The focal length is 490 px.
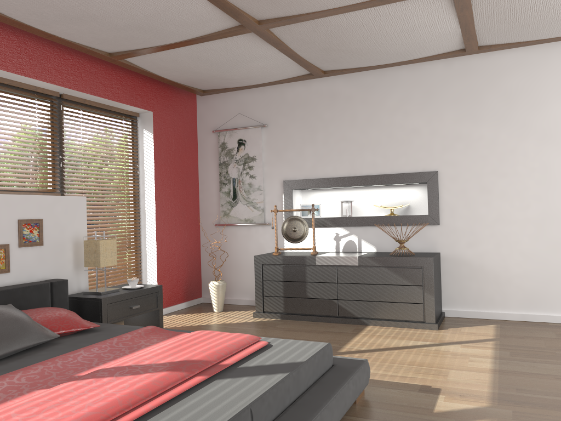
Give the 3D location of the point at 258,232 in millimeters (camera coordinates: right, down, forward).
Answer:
(-240, 240, 5395)

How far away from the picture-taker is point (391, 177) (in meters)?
4.76

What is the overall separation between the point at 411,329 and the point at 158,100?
337 centimetres

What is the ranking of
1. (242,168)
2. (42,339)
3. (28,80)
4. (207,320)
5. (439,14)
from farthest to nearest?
(242,168)
(207,320)
(28,80)
(439,14)
(42,339)

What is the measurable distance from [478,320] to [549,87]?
6.98 feet

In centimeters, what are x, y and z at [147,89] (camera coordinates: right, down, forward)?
(-135, -123, 495)

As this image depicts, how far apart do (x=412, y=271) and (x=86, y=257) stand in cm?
269

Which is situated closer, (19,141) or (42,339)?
(42,339)

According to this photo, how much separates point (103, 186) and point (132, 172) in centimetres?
46

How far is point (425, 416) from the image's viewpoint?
235 cm

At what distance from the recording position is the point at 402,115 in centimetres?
473

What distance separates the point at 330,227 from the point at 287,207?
0.53 metres

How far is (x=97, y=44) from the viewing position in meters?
3.79

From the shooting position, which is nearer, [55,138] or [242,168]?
[55,138]

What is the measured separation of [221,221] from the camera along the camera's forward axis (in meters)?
5.58

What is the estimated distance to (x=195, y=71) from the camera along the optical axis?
4422mm

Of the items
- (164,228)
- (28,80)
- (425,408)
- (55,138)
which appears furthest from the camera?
(164,228)

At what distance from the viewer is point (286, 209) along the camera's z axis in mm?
5234

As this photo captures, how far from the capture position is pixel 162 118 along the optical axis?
16.9ft

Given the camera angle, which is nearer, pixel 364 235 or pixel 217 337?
pixel 217 337

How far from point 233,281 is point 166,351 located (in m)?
3.22

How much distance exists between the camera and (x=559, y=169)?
4181mm

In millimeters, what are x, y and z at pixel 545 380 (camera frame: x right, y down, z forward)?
(1528, 979, 2797)
